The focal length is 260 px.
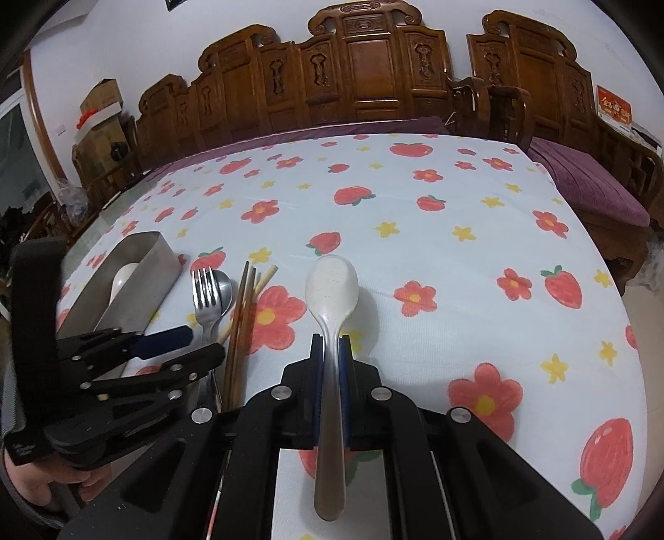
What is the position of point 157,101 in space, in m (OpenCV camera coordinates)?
(-1.216, -1.255, 1.140)

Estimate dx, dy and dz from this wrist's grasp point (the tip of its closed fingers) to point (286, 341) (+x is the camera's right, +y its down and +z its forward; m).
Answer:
(-0.035, 0.010, 0.062)

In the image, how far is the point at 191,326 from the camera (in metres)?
0.218

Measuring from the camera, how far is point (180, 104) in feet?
3.736

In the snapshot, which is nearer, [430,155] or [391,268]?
[391,268]

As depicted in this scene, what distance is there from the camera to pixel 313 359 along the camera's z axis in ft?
0.327

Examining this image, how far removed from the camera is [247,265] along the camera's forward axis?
25.5 centimetres

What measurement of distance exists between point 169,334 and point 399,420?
187mm

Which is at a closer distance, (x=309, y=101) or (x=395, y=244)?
(x=395, y=244)

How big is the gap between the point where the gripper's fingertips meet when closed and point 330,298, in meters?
0.028

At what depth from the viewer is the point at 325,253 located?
250 mm

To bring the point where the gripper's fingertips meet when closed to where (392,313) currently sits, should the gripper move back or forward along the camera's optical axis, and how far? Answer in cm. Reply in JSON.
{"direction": "forward", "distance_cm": 6.1}

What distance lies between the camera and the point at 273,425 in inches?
2.57

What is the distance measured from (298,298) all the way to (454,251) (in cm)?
15.0

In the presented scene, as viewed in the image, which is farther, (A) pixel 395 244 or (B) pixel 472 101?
(B) pixel 472 101

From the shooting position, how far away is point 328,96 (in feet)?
3.166

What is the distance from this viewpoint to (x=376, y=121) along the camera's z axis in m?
0.953

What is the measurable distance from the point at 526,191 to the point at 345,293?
13.15 inches

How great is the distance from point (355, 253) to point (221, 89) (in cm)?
146.4

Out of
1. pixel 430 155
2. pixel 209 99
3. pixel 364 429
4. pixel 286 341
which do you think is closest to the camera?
pixel 364 429

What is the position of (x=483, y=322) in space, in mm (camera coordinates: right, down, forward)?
(116, 32, 168)

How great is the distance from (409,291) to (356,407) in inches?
5.56

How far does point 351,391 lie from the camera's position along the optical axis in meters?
0.082

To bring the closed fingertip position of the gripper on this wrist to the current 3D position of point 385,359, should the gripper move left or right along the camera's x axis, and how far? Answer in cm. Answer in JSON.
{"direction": "right", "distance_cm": 3.7}

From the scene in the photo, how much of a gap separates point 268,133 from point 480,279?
51.26 inches

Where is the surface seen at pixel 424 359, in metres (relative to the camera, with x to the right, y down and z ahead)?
(0.064, 0.054, 0.161)

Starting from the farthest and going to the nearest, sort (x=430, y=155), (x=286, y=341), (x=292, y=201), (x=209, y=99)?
(x=209, y=99) → (x=430, y=155) → (x=292, y=201) → (x=286, y=341)
